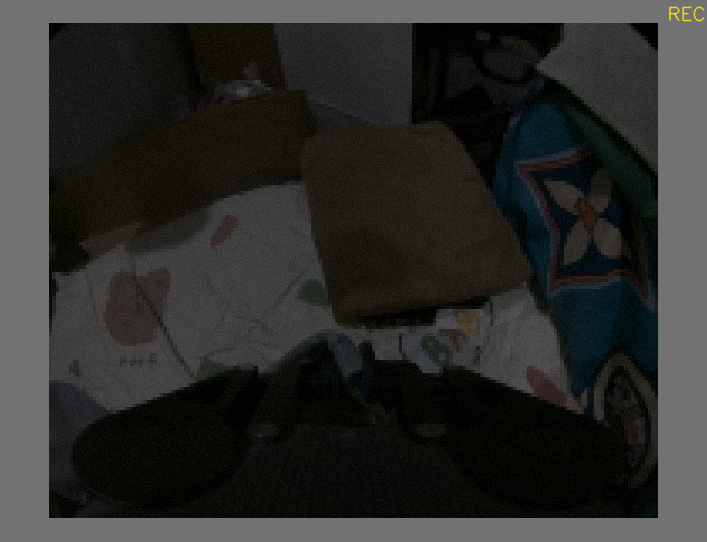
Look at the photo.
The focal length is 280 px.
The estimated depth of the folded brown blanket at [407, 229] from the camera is 0.343 m.
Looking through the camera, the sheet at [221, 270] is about 0.443 m away.
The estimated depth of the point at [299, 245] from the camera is 0.452 m.
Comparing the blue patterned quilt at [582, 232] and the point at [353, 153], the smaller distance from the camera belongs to the blue patterned quilt at [582, 232].
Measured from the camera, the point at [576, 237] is 0.238 m away.
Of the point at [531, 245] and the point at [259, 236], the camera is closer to the point at [531, 245].
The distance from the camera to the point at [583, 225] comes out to 0.223 m.
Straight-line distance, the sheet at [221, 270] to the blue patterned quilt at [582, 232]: 0.515 m.
